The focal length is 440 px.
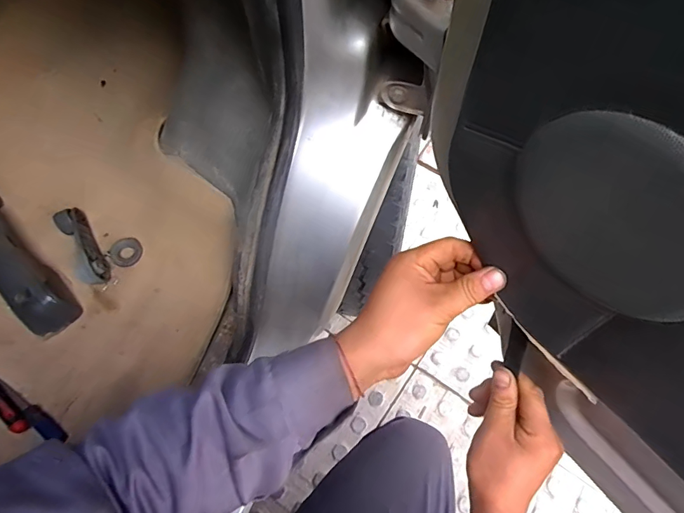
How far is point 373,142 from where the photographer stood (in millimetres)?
415

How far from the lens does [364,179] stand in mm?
421

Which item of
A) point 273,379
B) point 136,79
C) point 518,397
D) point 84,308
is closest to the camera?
point 273,379

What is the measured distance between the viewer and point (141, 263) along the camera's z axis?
0.573 meters

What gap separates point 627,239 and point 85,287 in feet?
1.857

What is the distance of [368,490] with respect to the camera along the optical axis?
1.954 ft

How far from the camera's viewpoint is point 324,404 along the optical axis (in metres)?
0.349

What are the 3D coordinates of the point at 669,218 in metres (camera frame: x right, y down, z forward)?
(0.153, -0.018, 0.201)

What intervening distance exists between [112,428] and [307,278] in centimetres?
21.4

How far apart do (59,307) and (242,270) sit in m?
0.255

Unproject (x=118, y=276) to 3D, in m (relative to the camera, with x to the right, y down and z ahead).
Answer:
(-0.281, 0.025, 0.568)

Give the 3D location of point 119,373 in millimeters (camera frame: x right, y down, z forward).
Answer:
(-258, 136, 523)

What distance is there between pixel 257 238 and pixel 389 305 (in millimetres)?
156

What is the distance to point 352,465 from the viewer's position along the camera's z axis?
25.31 inches

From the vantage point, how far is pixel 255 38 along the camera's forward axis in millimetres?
348

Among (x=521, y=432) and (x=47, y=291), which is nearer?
(x=521, y=432)

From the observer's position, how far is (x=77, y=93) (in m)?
0.681

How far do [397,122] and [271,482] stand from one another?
33.3 cm

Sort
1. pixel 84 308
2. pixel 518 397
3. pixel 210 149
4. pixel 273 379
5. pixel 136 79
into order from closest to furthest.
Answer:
1. pixel 273 379
2. pixel 518 397
3. pixel 210 149
4. pixel 84 308
5. pixel 136 79

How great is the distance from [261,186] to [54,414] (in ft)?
1.177

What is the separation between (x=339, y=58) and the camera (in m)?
0.376

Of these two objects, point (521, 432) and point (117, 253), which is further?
point (117, 253)

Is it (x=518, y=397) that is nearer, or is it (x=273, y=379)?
(x=273, y=379)
